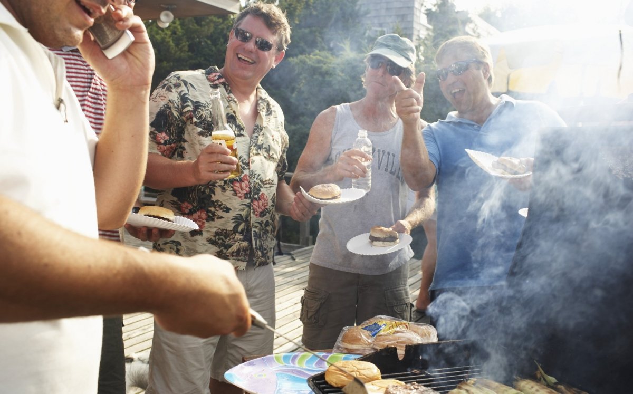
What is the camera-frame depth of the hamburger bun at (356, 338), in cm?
215.6
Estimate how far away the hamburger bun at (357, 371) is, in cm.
170.4
